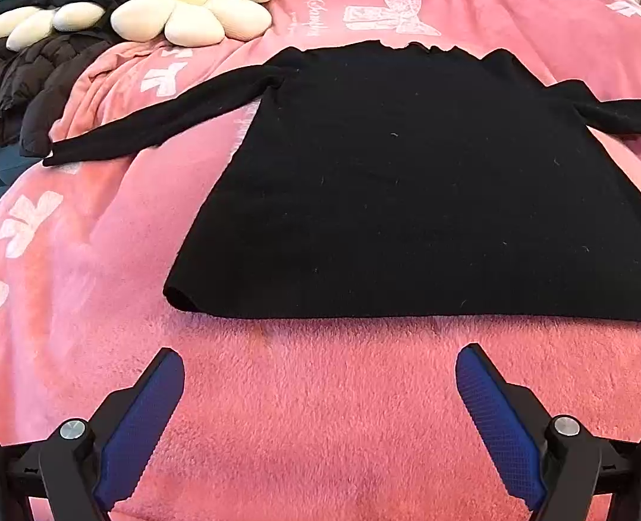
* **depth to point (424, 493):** 0.15 m.
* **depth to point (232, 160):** 0.31 m.
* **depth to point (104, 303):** 0.25 m.
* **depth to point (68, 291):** 0.27 m.
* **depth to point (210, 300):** 0.21 m.
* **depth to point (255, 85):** 0.43 m.
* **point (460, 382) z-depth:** 0.11 m.
